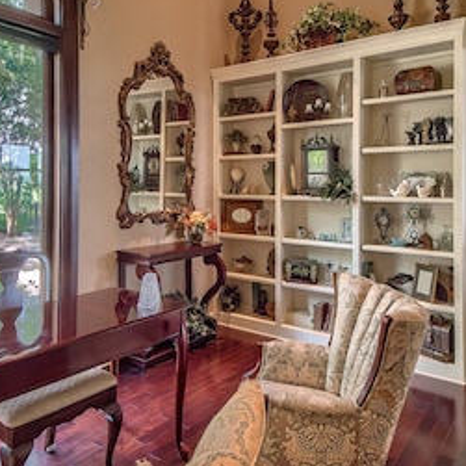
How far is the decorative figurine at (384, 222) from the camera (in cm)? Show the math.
Edge pixels: (379, 208), (388, 241)
Real size ≈ 28.2 cm
Size in the image = sqrt((388 - 379)^2 + (241 - 208)^2) = 34 px
Focal length ≈ 470 px
Depth = focal length * real size / size in the image = 470 * 28.2 / 34 = 389.8 cm
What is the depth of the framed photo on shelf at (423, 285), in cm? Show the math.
Edge pixels: (428, 264), (422, 300)
Real size ≈ 26.9 cm
Size in the image = sqrt((428 - 422)^2 + (300 - 264)^2) = 36 px
Depth = focal length * real size / size in the image = 470 * 26.9 / 36 = 351.2 cm
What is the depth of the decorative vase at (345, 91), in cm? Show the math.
Edge pixels: (344, 72), (344, 117)
Real size ≈ 38.0 cm
Size in the image = 117 - 72 = 45 px
Depth = focal length * real size / size in the image = 470 * 38.0 / 45 = 396.9 cm
